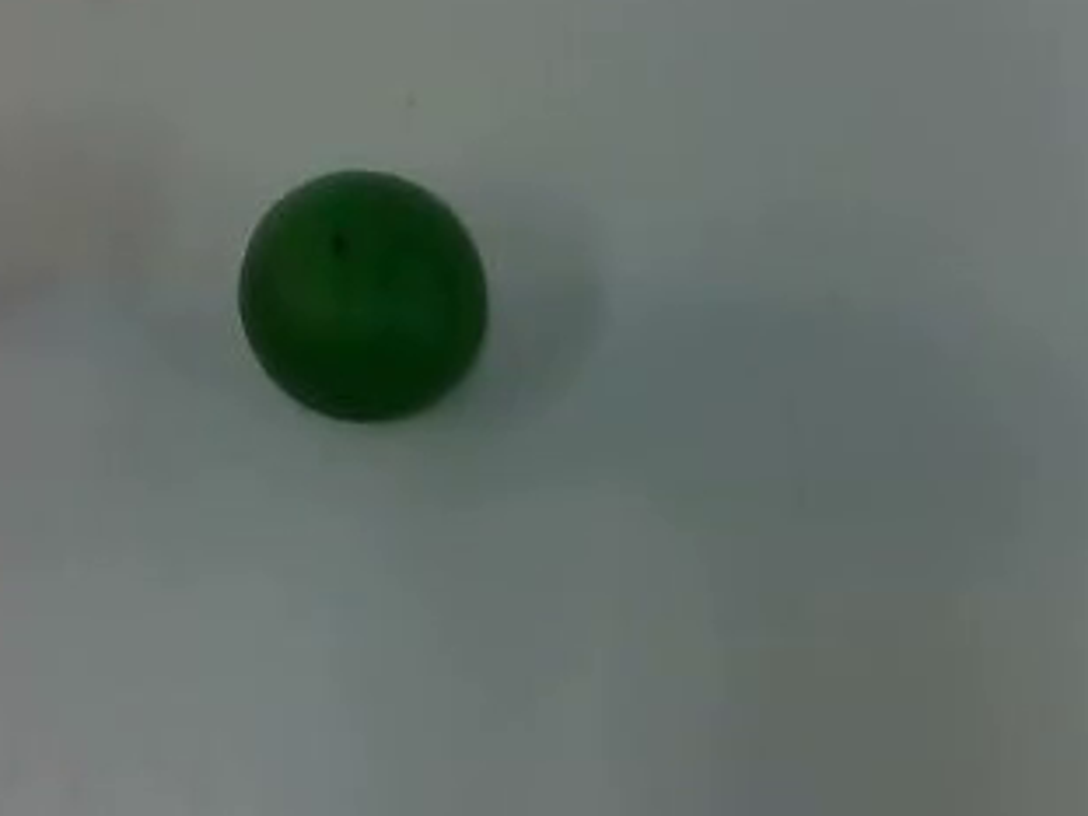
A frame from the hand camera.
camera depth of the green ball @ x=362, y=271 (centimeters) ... 36.3
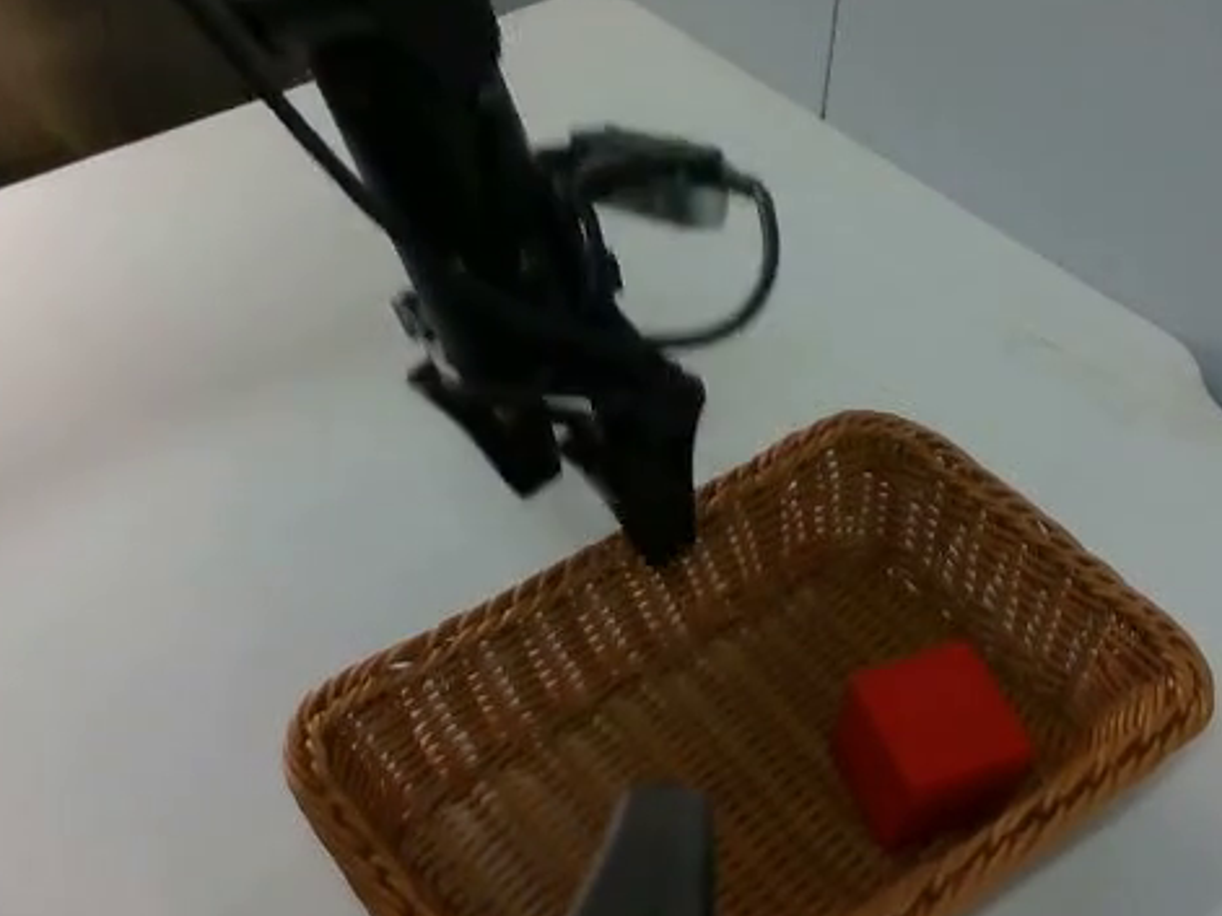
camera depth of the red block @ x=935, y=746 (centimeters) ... 54.5
